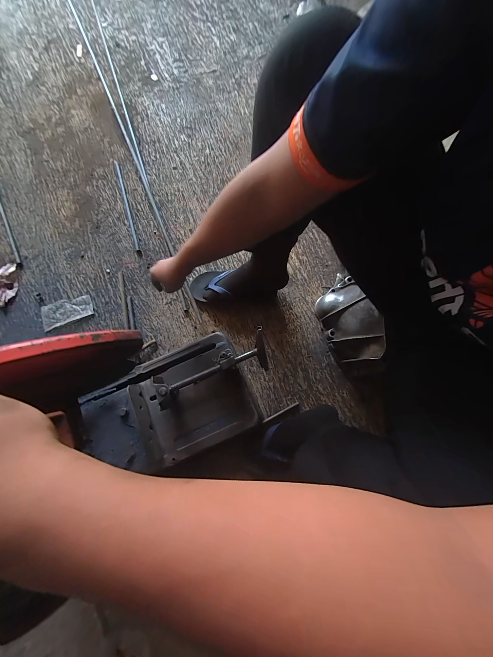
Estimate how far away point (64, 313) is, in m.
0.678
